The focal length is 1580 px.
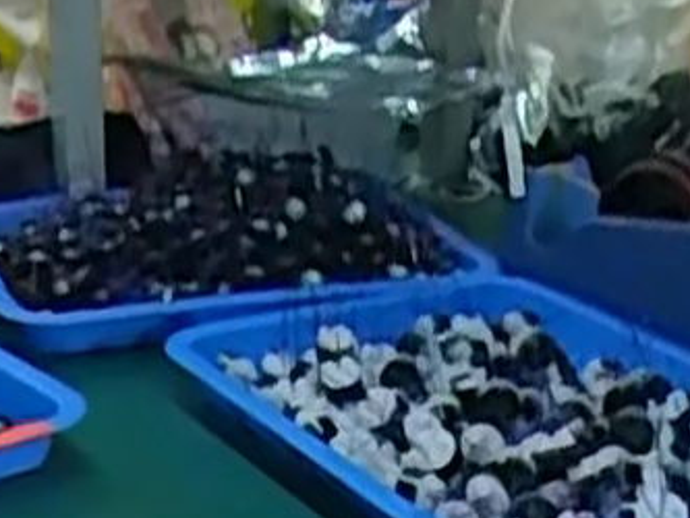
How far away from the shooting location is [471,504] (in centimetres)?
71.5

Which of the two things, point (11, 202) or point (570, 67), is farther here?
point (570, 67)

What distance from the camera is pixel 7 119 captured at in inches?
49.22

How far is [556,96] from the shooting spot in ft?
4.124

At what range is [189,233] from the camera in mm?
1012

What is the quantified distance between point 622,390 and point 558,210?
235 mm

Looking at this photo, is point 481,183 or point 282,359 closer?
point 282,359

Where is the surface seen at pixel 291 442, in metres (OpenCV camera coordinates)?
(-0.026, 0.090, 0.777)

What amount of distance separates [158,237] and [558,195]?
0.839ft

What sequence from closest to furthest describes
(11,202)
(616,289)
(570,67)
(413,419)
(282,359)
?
(413,419), (282,359), (616,289), (11,202), (570,67)

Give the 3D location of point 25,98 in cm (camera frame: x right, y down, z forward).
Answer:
(-24.6, -12.4, 121.9)

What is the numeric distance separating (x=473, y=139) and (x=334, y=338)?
48.4cm

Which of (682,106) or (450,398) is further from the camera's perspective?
(682,106)

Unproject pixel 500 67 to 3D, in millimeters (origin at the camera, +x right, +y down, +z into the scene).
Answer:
(118, -146, 1247)

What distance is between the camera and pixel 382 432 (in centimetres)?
77.2

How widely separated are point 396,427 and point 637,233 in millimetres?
256

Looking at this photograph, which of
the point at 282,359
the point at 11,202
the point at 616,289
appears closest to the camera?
the point at 282,359

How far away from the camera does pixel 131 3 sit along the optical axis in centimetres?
139.4

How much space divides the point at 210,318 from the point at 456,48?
43.6 centimetres

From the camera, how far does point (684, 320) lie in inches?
37.82

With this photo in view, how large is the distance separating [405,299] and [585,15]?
1.748 ft

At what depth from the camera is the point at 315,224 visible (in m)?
1.018

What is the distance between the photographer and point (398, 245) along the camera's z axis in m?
1.034
